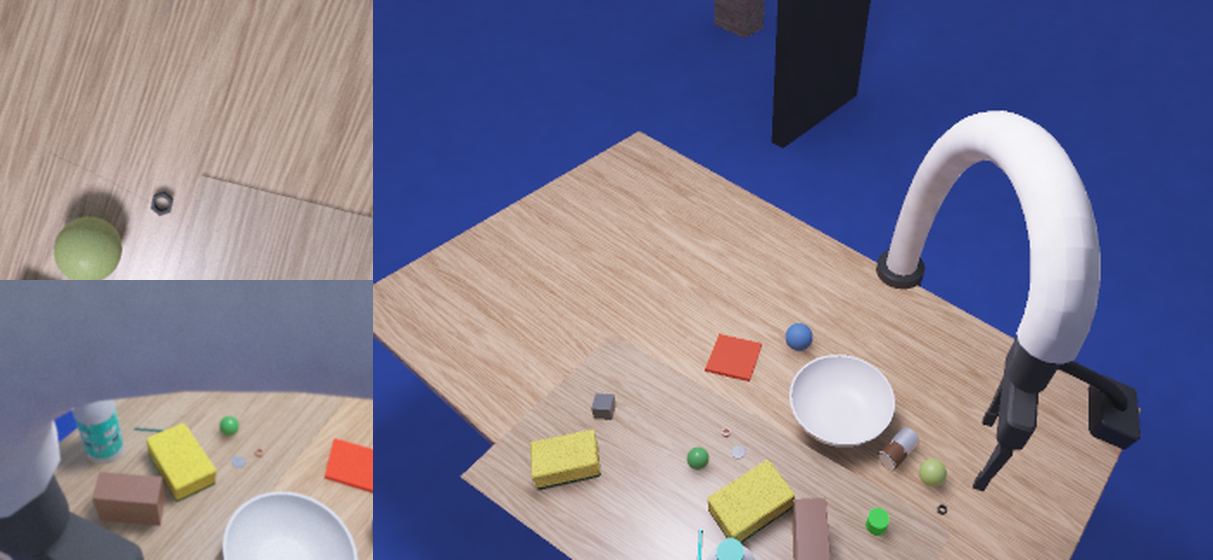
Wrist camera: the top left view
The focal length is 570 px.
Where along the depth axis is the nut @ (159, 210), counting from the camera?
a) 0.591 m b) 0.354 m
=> b
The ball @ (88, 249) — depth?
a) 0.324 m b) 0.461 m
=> a
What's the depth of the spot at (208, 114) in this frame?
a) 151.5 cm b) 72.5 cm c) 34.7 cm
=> c
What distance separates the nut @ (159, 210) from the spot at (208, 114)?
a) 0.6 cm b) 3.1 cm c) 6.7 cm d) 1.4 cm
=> c
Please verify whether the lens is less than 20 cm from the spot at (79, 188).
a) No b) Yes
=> a
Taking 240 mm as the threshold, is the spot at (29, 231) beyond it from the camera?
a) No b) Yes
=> b
